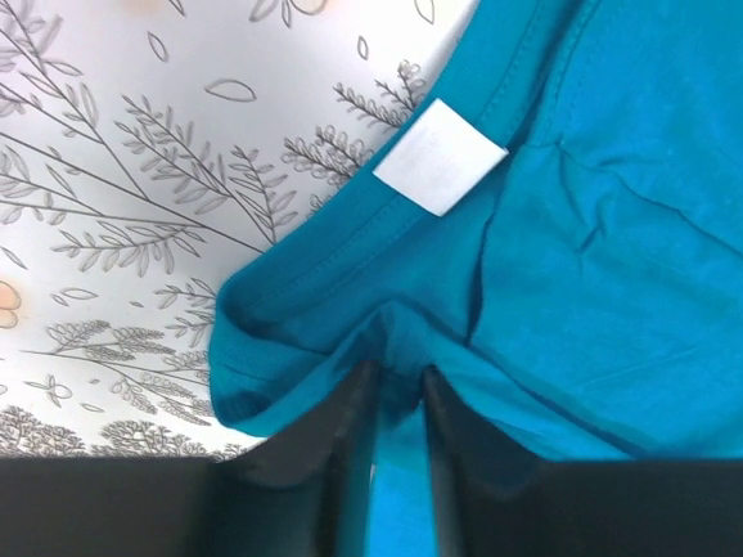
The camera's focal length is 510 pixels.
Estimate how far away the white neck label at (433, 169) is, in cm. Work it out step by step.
Actual span ≈ 2.4 cm
Endpoints: (409, 198), (471, 126)
Apparent span = √((471 − 409)² + (198 − 126)²) = 95 px
Depth = focal length × actual span / apparent span = 510 × 2.4 / 95 = 12.9 cm
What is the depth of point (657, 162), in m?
0.143
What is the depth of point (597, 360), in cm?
17.2
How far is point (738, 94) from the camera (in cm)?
13.5
